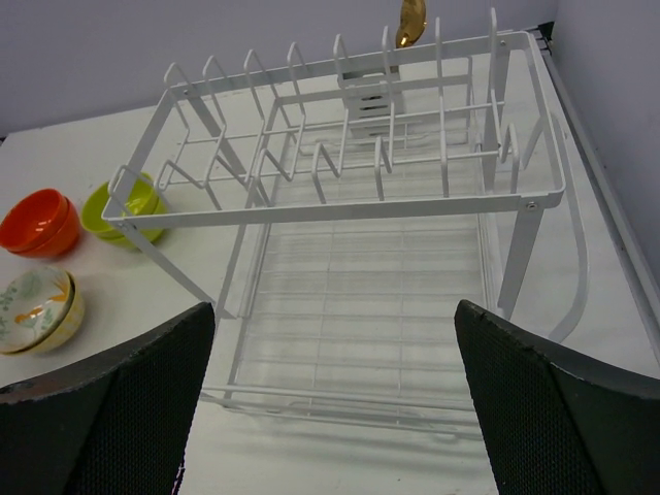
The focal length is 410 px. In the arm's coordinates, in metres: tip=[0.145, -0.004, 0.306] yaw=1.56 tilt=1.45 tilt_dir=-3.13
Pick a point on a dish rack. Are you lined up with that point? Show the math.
Dish rack: pixel (378, 252)
Going straight down, the gripper lands at: (410, 434)
Gap right in the picture ≈ -0.019 m
Gap up in the picture ≈ 0.213 m
Picture right, in the arm's axes = (cos(yaw), sin(yaw)) = (cos(1.56), sin(1.56)) = (0.011, 1.000)
Picture up, in the arm's axes = (-sin(yaw), cos(yaw)) = (-1.000, 0.011)
Move = gap right × picture right + gap up × picture up = -0.019 × (0.011, 1.000) + 0.213 × (-1.000, 0.011) = (-0.213, -0.017) m
Goal = tip + move = (0.145, -0.004) + (-0.213, -0.017) = (-0.068, -0.021) m
Distance to move = √((-0.213)² + (-0.017)²) = 0.214 m
Lined up (within 0.02 m)? 0.214 ≥ 0.02, so no
